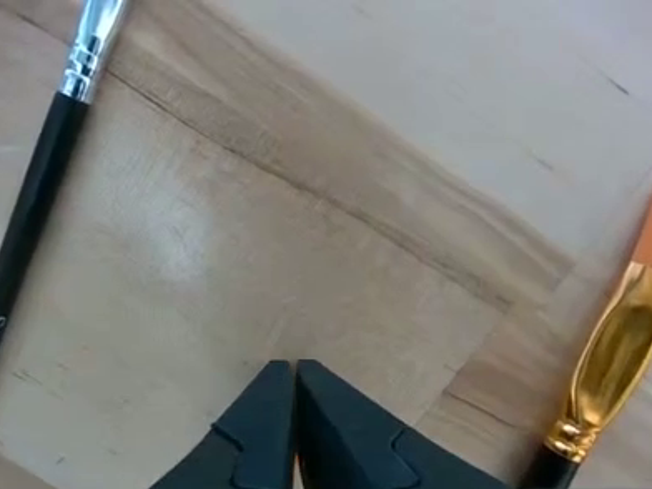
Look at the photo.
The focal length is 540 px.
If the silver ferrule seen at (83, 62) were pushed directly away from the centre of the photo, which way would it move in the image, left or right?
=> Left.
Would moving the gold ferrule seen at (631, 335) a bit to the right, as the camera sees it, bring it sideways closer to the silver ferrule seen at (83, 62)?
=> No.
If the gold ferrule seen at (631, 335) slid straight toward the gripper, which way would it move across this image, right or left?
=> Left.
